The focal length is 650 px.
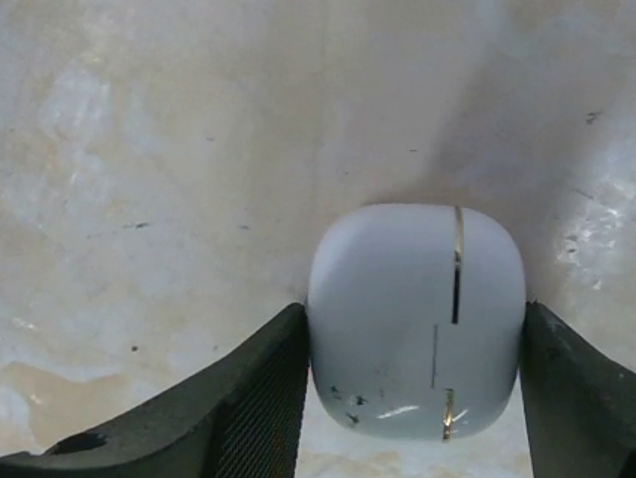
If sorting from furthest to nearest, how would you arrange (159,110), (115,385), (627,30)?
1. (115,385)
2. (159,110)
3. (627,30)

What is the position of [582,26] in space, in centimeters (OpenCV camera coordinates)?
(5.3, -4.3, 12.2)

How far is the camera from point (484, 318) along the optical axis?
0.123 meters

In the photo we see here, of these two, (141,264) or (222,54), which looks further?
(141,264)

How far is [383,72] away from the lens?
0.132 meters

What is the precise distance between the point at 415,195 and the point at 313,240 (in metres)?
0.025

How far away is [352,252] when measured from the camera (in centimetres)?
12.6

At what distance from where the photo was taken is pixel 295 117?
13.9 cm

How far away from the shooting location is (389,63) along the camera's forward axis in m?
0.131

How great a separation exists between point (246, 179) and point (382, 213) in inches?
1.31

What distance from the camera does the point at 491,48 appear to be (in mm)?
127

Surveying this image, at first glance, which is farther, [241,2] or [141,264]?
[141,264]

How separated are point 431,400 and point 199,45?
0.283 ft

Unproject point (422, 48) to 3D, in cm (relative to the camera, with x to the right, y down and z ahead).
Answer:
(2.1, -3.9, 12.9)

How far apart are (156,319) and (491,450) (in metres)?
0.090

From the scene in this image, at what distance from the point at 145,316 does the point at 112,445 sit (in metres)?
0.089

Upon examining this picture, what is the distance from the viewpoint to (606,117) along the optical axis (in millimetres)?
128

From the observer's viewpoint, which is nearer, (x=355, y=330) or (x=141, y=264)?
(x=355, y=330)

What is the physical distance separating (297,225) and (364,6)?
49 millimetres

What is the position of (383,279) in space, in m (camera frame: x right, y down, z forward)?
(0.013, 0.008, 0.124)

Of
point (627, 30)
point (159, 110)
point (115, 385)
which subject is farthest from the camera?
point (115, 385)

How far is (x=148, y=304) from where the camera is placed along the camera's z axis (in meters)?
0.161

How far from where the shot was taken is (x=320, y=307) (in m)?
0.130
